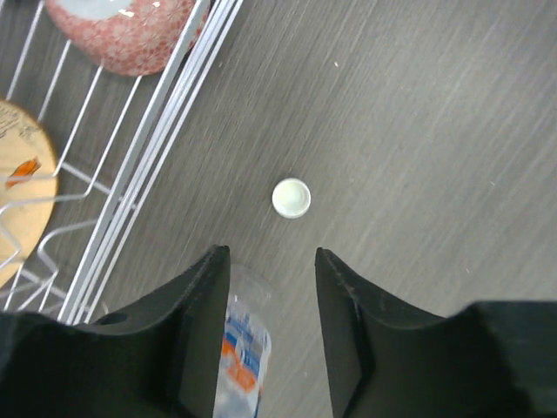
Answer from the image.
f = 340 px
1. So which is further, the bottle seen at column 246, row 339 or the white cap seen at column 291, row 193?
The white cap is more distant.
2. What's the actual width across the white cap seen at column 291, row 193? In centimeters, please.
Just about 3.0 cm.
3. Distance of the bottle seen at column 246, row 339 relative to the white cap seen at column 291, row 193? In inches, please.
It comes to 4.5 in.
